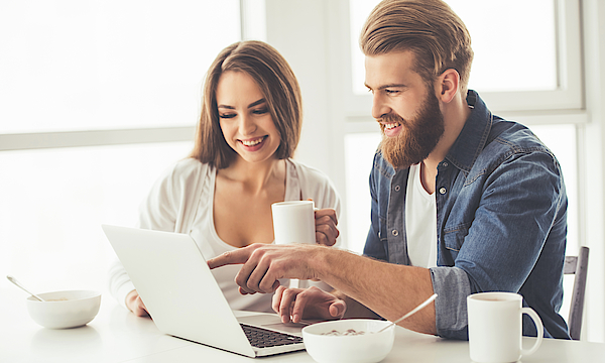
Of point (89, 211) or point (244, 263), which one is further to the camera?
point (89, 211)

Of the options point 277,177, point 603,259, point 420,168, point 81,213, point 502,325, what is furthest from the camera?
point 603,259

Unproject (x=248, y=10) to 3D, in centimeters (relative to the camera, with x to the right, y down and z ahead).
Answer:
(-25, -79, 261)

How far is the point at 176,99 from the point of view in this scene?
255 cm

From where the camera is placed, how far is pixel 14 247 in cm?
221

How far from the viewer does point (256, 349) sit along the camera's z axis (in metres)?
1.03

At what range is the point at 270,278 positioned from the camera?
1.07m

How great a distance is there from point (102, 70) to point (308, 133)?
912 mm

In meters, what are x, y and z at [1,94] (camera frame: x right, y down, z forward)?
(-1.15, -0.33, 2.17)

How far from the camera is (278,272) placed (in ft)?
3.51

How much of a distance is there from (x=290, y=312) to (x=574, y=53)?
2.43m

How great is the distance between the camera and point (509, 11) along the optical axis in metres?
3.00

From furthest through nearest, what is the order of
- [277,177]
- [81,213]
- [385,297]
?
[81,213] → [277,177] → [385,297]

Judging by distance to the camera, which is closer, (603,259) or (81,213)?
(81,213)

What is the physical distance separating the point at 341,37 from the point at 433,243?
4.59 feet

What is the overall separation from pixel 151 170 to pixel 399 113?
1.36 meters

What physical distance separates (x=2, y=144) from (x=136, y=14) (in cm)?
77

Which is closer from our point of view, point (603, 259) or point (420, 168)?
point (420, 168)

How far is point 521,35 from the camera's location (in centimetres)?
302

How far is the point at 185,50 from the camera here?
2559 millimetres

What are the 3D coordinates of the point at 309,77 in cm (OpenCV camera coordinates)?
(3, -47, 254)

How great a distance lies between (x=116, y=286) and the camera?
1.56 meters

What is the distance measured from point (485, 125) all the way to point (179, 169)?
0.96 metres
